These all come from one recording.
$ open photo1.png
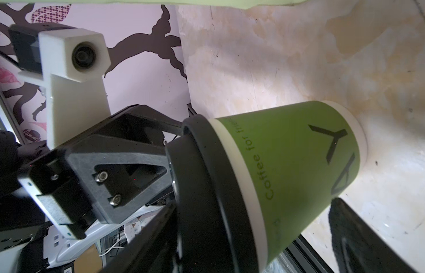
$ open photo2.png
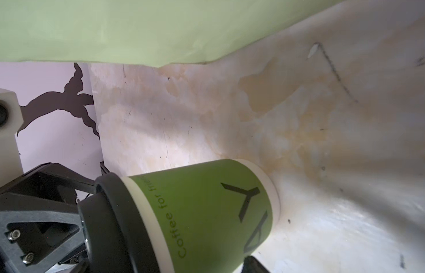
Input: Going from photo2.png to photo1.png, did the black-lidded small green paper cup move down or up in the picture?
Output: up
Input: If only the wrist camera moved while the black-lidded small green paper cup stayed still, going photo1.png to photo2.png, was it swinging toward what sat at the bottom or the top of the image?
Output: the top
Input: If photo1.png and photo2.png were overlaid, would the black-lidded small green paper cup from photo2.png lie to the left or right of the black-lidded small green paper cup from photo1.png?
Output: left
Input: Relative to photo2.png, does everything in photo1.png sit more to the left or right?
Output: right
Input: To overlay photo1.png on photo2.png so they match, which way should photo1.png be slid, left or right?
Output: left
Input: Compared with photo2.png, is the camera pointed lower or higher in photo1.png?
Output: lower
